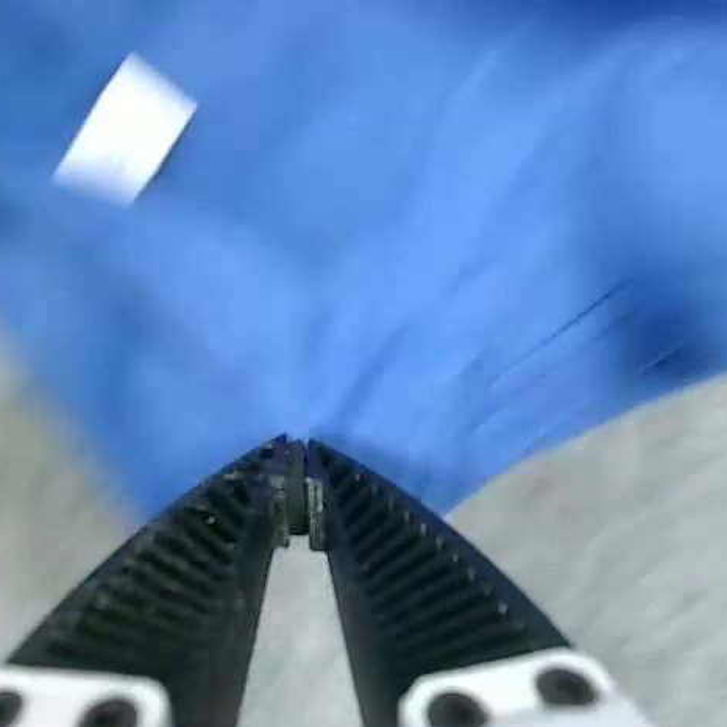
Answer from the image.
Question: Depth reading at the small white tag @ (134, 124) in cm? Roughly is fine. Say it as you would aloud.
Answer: fifteen centimetres

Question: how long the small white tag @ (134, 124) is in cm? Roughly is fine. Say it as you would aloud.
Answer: three centimetres

